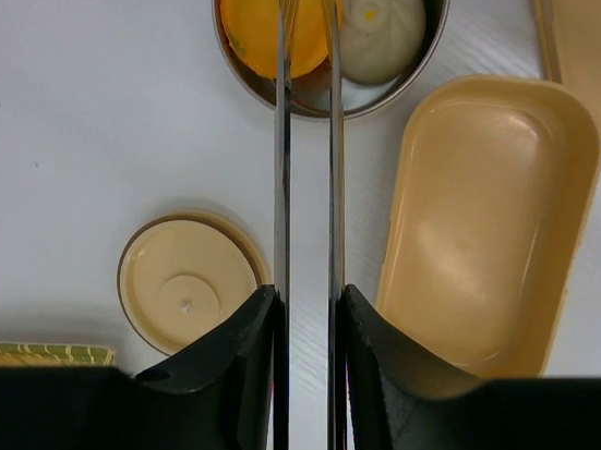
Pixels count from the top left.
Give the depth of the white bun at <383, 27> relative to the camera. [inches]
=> 9.0 in
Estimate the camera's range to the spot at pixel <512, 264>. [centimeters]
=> 26.8 cm
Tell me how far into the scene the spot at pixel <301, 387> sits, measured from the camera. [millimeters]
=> 315 mm
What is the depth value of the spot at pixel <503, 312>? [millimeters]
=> 274 mm
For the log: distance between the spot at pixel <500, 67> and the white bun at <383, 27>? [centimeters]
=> 8.0 cm
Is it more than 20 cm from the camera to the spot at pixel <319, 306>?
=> yep
